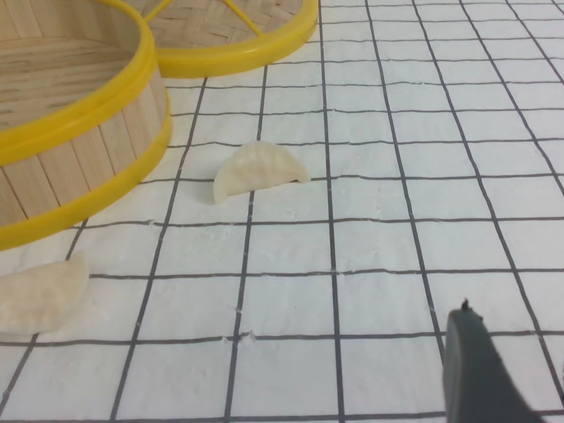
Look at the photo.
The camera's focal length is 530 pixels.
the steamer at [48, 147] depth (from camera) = 28.6cm
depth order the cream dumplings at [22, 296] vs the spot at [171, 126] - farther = the spot at [171, 126]
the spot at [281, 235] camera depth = 30.1cm
